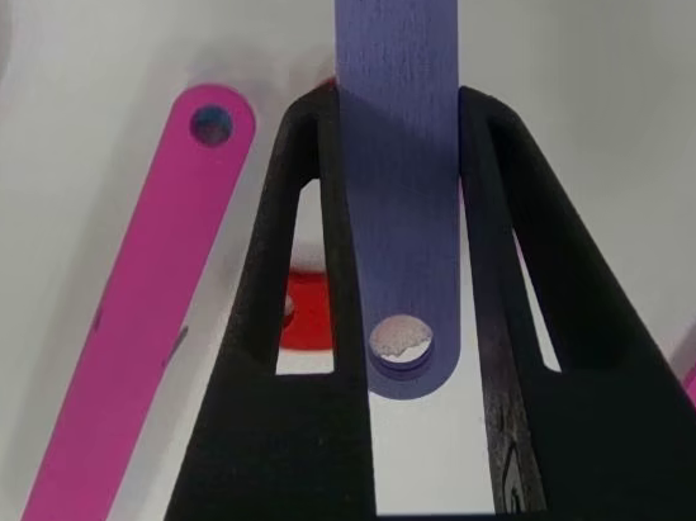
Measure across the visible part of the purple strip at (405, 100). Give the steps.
Actual span ≈ 1.9 cm
Opposite edges: (339, 102), (458, 100)
Span in pixels = √((458 − 339)² + (102 − 100)²) = 119 px
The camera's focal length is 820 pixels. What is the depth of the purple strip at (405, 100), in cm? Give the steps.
Distance from the camera = focal length × actual span / span in pixels = 820 × 1.9 / 119 = 13.1 cm
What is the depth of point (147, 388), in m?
0.198
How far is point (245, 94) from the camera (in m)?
0.197
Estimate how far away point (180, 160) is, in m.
0.188
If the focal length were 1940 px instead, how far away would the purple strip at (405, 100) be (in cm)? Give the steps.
Distance from the camera = focal length × actual span / span in pixels = 1940 × 1.9 / 119 = 31.0 cm
